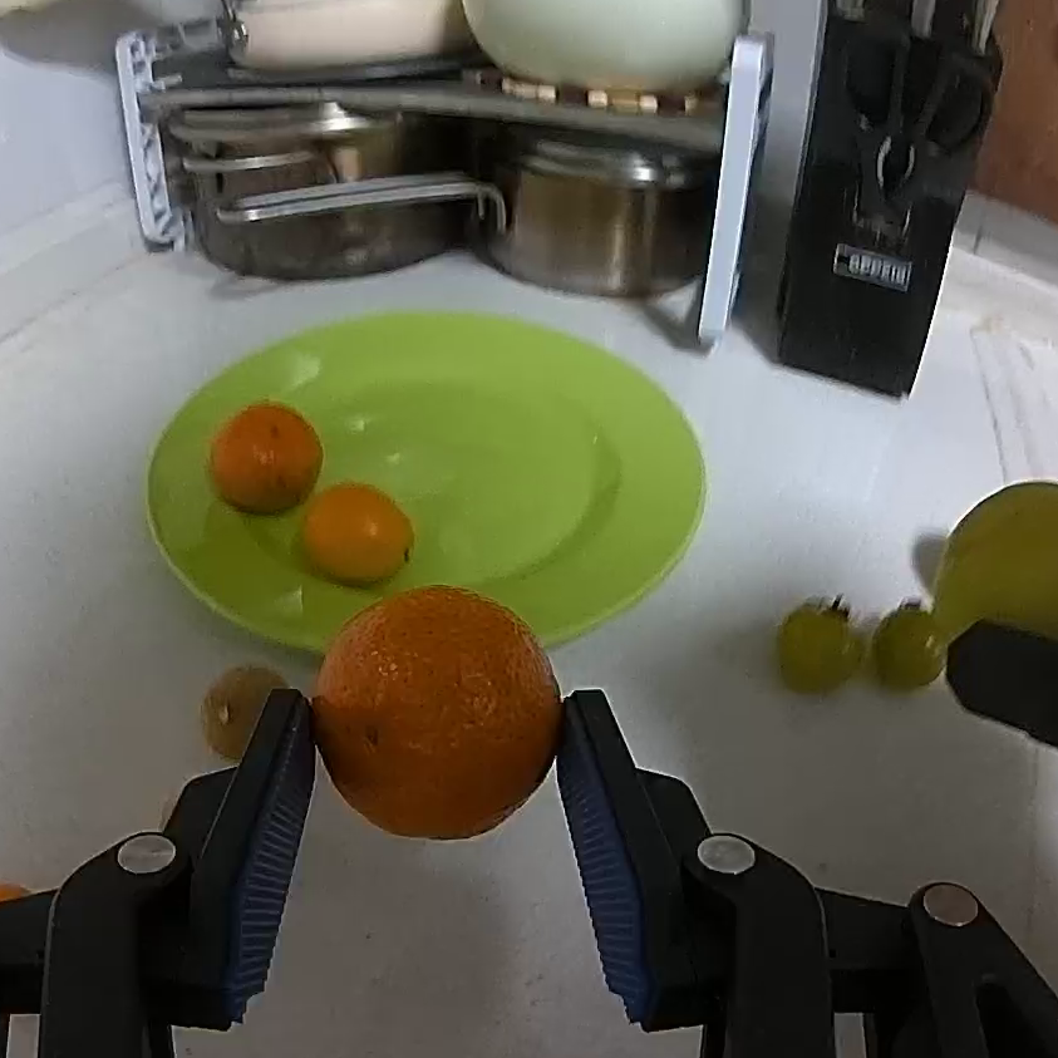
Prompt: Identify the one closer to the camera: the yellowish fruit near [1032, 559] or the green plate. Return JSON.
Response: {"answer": "yellowish fruit"}

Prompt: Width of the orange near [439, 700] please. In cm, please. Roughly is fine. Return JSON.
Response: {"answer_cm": 4}

